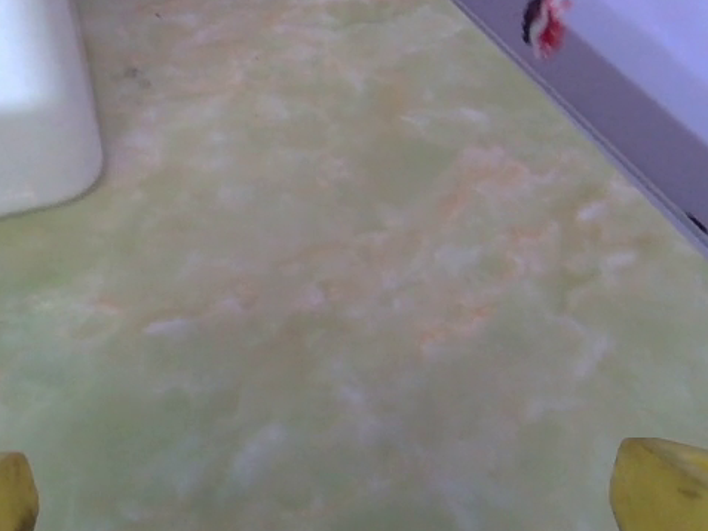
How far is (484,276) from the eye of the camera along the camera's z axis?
225mm

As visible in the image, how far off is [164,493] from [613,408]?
147 mm

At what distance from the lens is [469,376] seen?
0.200 metres

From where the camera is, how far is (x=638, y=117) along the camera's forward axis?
32.9cm

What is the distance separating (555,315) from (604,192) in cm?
7.4

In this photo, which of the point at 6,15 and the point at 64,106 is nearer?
the point at 6,15

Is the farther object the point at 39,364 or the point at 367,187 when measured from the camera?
the point at 367,187

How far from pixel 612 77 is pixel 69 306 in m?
0.310

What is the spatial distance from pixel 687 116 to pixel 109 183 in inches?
11.22

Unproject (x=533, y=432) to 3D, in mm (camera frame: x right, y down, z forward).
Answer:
(57, 54, 191)

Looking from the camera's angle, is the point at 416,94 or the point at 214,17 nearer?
the point at 416,94

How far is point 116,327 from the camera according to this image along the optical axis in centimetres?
19.4

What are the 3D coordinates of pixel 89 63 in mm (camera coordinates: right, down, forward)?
(-131, -100, 273)

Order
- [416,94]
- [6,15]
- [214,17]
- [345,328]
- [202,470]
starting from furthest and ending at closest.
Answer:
1. [214,17]
2. [416,94]
3. [345,328]
4. [202,470]
5. [6,15]

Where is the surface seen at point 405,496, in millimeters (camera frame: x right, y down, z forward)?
(15, 69, 175)

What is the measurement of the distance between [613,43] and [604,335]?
0.644 ft

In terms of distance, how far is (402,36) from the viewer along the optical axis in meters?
0.314

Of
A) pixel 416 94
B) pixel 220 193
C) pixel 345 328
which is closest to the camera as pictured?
pixel 345 328

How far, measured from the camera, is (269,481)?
172 millimetres

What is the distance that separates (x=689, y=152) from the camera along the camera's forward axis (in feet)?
1.021

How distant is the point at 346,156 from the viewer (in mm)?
255

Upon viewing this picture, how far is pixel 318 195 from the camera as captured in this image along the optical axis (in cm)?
23.9

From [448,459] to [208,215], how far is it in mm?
126
